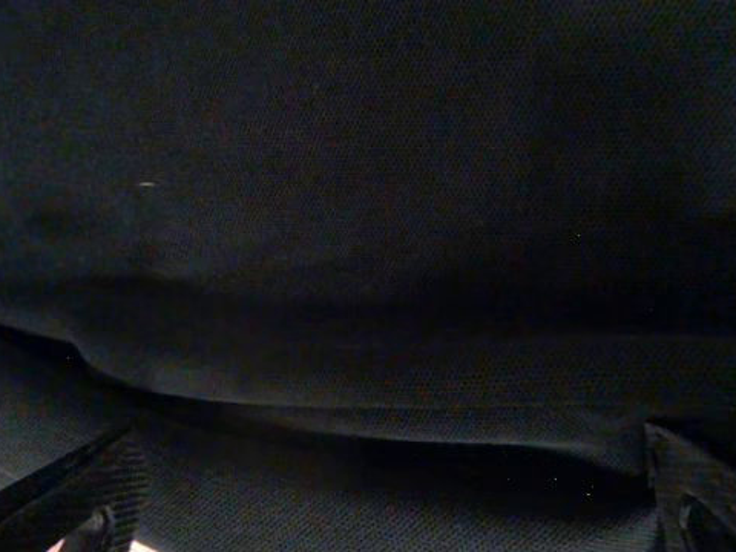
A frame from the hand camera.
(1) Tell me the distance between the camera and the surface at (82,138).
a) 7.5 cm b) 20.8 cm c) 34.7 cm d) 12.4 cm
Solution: d) 12.4 cm
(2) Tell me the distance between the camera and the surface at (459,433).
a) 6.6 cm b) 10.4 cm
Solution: b) 10.4 cm
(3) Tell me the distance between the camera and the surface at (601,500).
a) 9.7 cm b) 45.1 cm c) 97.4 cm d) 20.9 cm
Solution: a) 9.7 cm
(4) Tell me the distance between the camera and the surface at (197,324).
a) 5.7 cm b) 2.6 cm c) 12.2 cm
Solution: c) 12.2 cm
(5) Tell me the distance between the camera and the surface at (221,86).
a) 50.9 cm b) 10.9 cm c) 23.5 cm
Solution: b) 10.9 cm
